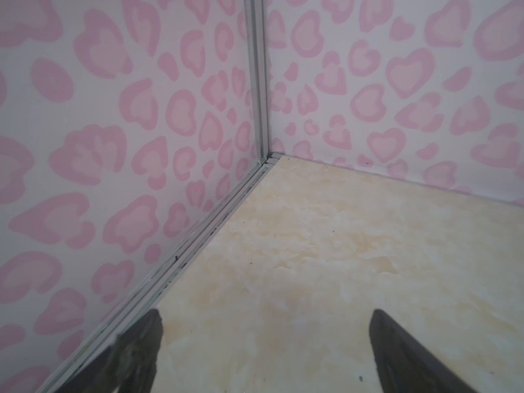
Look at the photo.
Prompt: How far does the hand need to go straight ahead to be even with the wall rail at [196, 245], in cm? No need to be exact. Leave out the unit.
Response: 27

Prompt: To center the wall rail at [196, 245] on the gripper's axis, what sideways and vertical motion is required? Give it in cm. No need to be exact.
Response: left 12 and down 17

